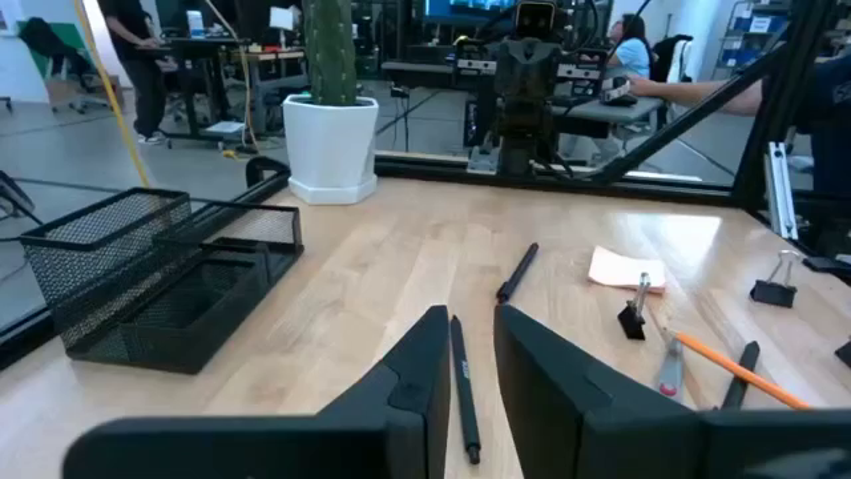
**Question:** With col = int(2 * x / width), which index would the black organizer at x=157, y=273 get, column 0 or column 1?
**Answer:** Column 0

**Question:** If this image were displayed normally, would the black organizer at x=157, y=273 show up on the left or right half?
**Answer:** Left

